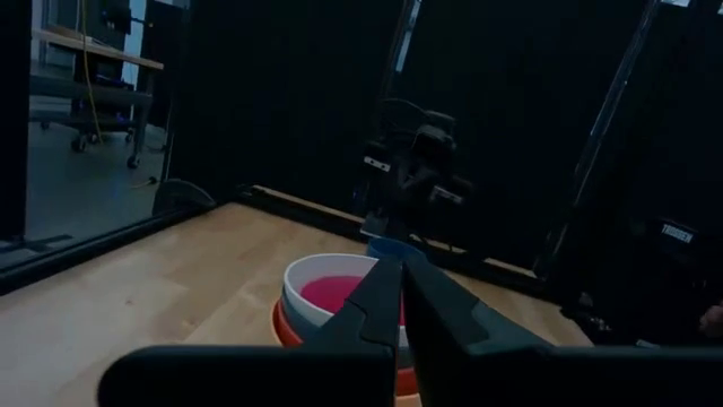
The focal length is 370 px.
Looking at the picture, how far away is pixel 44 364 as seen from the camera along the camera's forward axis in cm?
29.5

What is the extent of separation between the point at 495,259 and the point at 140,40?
13.973 ft

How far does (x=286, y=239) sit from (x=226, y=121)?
578 mm

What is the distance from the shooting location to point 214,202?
689 mm

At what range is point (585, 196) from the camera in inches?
32.64

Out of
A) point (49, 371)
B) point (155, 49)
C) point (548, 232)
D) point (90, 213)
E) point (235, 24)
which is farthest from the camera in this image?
point (155, 49)

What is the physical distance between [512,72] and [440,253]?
1.654ft

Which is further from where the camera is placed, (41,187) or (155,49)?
(155,49)

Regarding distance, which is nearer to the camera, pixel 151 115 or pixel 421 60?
pixel 421 60

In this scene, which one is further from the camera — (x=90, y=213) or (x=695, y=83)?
(x=90, y=213)

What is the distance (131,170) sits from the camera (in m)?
3.527

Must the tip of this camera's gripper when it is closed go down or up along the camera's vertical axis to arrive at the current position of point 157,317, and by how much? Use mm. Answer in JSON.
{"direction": "down", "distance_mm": 97}

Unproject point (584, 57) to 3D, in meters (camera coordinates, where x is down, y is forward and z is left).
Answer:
(-0.368, 0.889, -0.540)

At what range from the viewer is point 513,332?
0.200 feet

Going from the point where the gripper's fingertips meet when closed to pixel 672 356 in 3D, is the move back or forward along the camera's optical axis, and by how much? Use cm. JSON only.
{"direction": "back", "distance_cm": 7.5}

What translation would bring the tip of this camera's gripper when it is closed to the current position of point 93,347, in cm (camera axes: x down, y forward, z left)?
(10.6, 21.5, 25.3)

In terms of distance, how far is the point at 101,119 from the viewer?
11.530 ft

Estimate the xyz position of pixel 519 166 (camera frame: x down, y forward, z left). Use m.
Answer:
(-0.104, 0.938, -0.397)

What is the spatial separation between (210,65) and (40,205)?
2.146m

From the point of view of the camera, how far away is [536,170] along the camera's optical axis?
0.928 metres

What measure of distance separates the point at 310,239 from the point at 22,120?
6.274 feet

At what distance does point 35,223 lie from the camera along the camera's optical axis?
216.6cm

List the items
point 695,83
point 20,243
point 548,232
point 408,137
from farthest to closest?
point 20,243 > point 548,232 > point 695,83 > point 408,137

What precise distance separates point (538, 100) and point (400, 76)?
0.358 meters

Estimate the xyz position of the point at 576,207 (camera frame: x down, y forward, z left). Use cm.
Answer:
(0.0, 82.8, -48.3)

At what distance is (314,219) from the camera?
2.699ft

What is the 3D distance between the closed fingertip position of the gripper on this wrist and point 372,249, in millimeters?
355
